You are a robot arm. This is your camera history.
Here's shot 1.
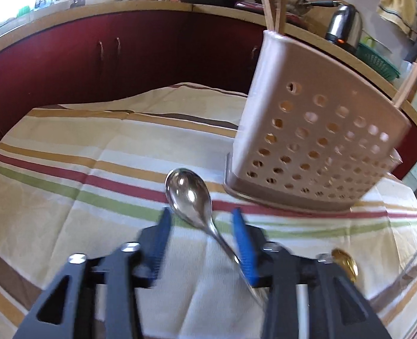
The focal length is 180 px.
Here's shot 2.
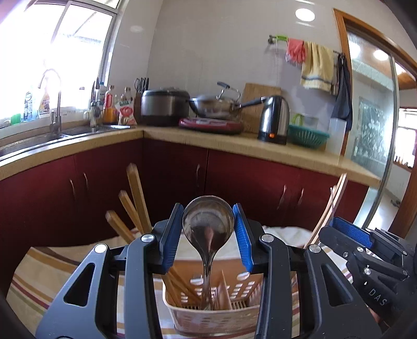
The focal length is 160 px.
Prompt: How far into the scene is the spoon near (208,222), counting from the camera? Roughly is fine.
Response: about 103 millimeters

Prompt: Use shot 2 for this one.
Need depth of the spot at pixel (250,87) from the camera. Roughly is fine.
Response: about 1001 millimeters

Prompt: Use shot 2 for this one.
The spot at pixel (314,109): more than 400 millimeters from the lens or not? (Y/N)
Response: Y

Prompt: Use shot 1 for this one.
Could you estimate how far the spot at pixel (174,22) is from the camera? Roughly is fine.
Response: about 536 millimeters

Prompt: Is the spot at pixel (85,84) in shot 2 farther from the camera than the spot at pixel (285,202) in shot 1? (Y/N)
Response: Y

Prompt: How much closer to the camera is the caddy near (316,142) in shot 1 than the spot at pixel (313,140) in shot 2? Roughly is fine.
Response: 605 millimeters

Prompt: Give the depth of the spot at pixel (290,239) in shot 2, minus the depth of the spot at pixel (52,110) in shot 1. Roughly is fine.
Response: 167 millimeters

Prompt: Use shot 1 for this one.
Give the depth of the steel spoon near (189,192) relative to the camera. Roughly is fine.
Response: about 160 millimeters

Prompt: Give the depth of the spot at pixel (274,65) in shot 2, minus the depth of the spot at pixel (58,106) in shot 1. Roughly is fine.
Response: 659 millimeters

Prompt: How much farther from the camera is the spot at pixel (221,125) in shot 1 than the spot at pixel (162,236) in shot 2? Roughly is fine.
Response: 190 millimeters

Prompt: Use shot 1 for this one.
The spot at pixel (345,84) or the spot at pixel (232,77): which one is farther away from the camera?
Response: the spot at pixel (232,77)

